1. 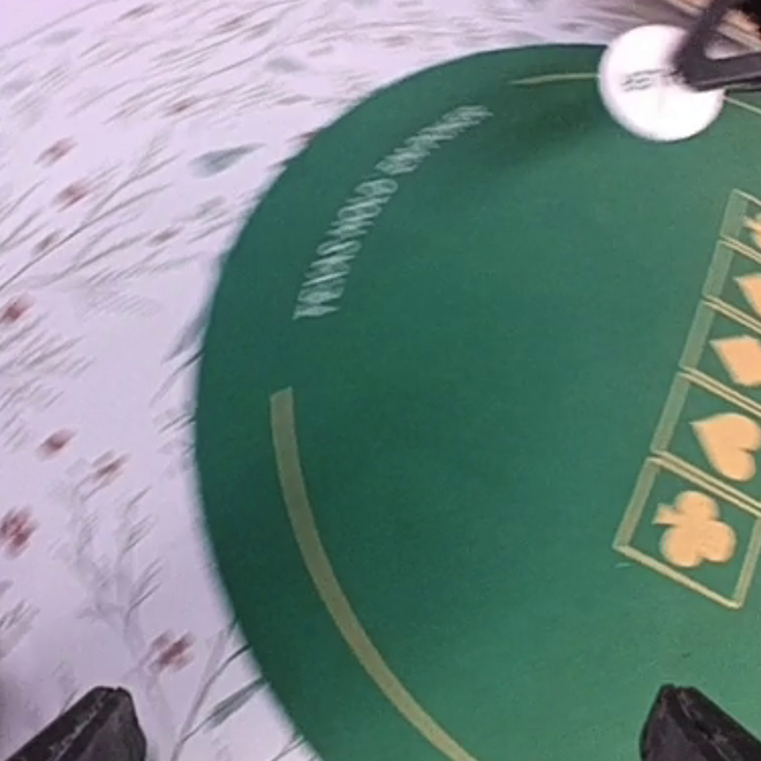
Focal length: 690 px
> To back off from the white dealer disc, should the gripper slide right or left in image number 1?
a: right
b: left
b
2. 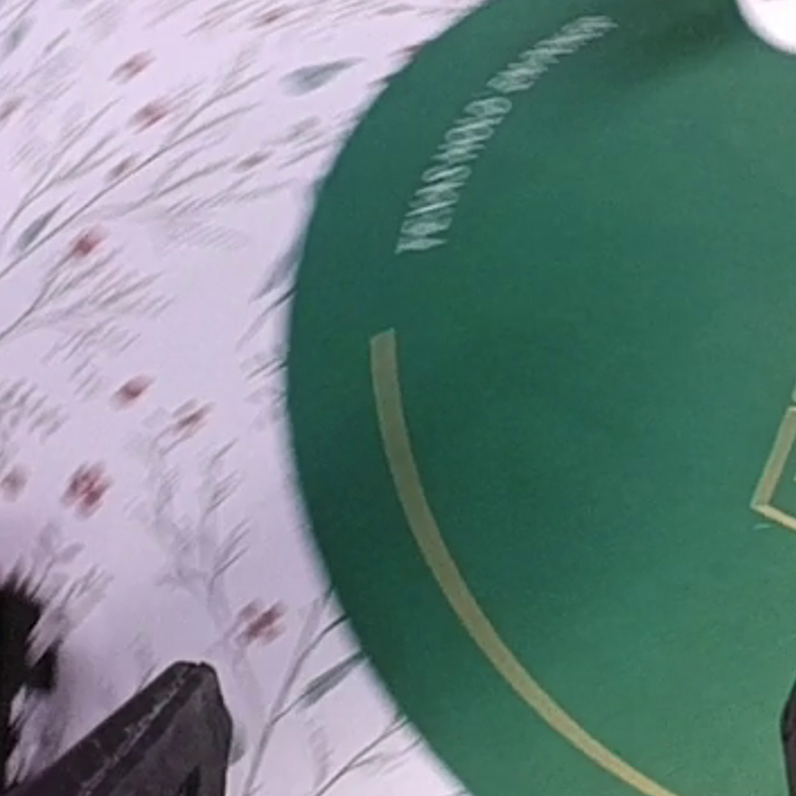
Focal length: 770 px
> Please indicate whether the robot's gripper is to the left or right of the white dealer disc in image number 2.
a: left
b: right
a
